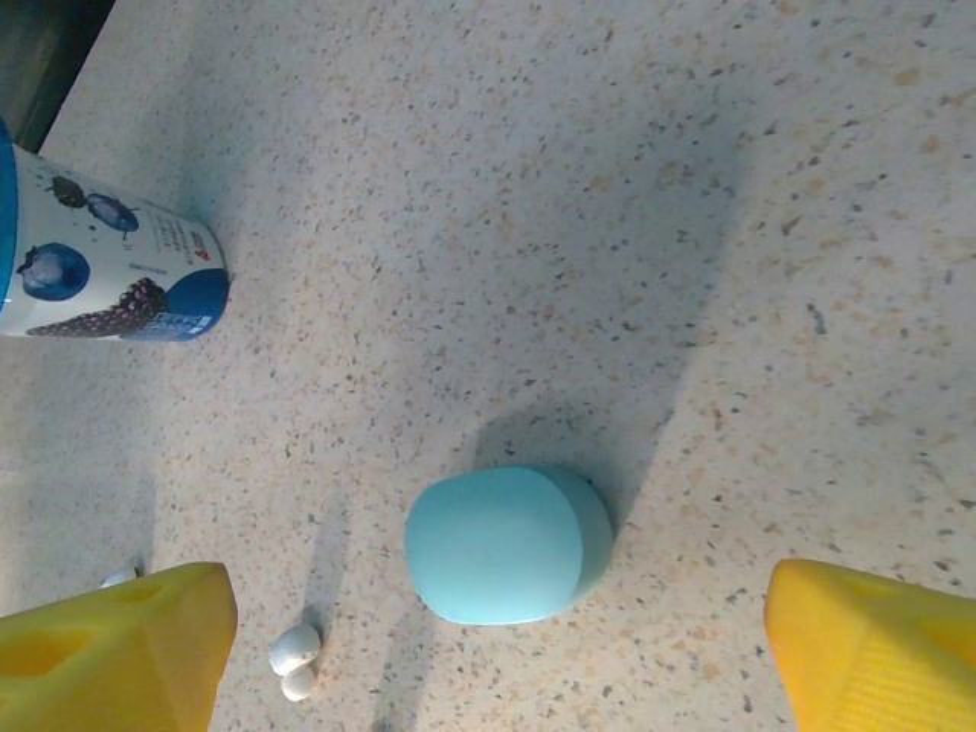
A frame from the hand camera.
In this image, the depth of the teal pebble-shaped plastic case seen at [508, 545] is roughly 15.3 centimeters.
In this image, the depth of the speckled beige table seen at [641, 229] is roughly 16.8 centimeters.
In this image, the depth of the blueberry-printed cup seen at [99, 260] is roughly 23.8 centimeters.
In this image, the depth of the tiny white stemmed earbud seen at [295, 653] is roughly 21.9 centimeters.
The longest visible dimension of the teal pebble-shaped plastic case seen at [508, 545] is 6.0 centimeters.
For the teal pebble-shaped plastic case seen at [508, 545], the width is 4.0 centimeters.
